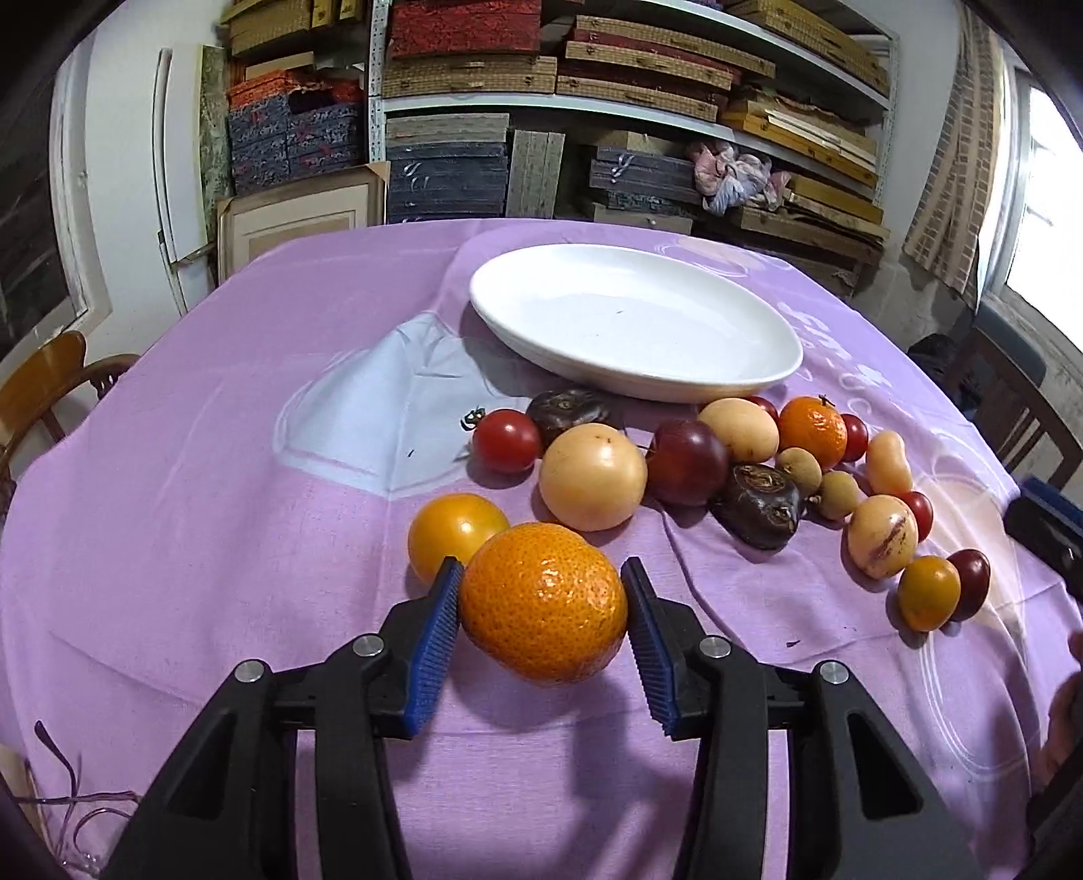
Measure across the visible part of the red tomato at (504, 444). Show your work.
True size: about 2.9 cm
Endpoints: (484, 465), (530, 419)
Size in the image = sqrt((530 - 484)^2 + (465 - 419)^2) = 65 px
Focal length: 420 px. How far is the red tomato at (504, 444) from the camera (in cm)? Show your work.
Depth = focal length * true size / size in the image = 420 * 2.9 / 65 = 18.7 cm
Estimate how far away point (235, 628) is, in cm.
12.4
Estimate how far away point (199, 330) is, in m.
0.314
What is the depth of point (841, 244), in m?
1.115
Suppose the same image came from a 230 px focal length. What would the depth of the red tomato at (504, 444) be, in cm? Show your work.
Depth = focal length * true size / size in the image = 230 * 2.9 / 65 = 10.3 cm
